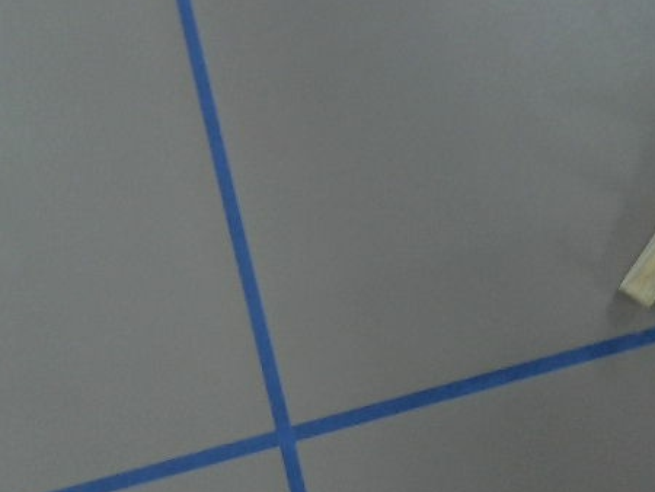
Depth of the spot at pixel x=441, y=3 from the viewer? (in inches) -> about 18.9 in
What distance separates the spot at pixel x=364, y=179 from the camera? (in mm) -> about 457 mm
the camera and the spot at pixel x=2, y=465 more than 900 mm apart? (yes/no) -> no
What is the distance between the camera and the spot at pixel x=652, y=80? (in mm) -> about 468 mm
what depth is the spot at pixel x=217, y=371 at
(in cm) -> about 43.6 cm
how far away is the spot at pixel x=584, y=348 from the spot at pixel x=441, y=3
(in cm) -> about 25.4 cm
